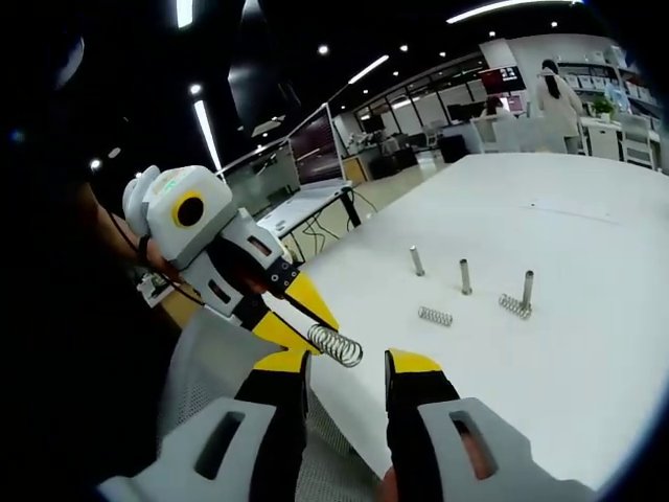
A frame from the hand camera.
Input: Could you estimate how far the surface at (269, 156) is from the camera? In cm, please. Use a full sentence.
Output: Measured from the camera, the surface at (269, 156) is 544.8 centimeters away.
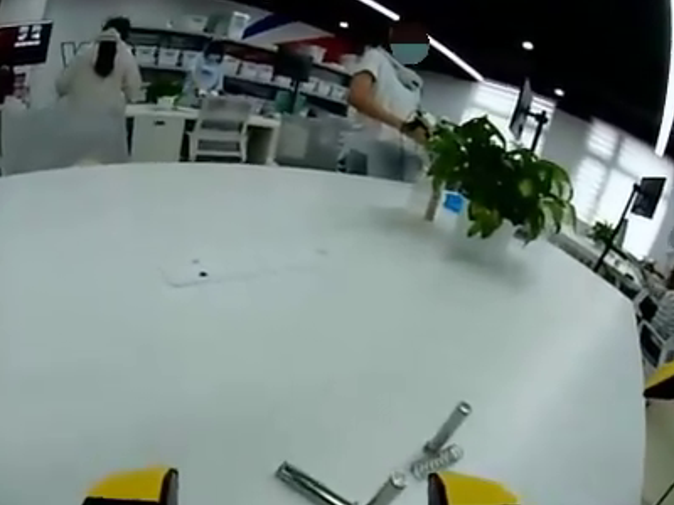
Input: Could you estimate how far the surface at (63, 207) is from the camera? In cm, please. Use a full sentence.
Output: Measured from the camera, the surface at (63, 207) is 49.0 centimeters away.
